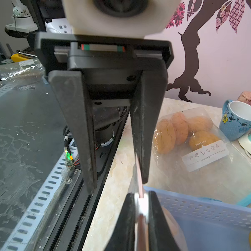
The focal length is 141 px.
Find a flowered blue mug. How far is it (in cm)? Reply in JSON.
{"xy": [237, 119], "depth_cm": 38.7}
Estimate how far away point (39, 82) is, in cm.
58.5
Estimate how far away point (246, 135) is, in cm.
42.6
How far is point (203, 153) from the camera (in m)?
0.36
